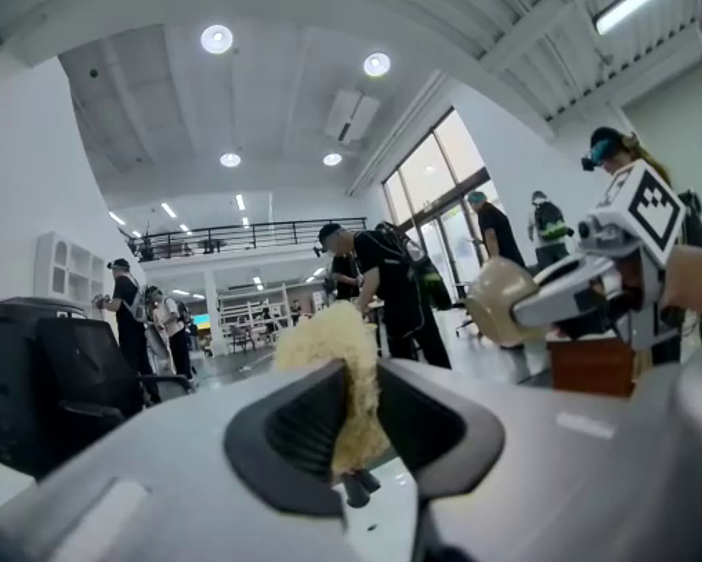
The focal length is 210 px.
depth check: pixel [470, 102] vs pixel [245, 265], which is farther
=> pixel [245, 265]
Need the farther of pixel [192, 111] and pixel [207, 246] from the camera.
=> pixel [207, 246]
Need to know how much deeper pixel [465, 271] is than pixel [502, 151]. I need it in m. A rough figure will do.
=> roughly 1.7 m
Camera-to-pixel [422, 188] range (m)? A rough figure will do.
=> roughly 5.0 m
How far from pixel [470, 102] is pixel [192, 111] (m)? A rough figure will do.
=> roughly 6.1 m
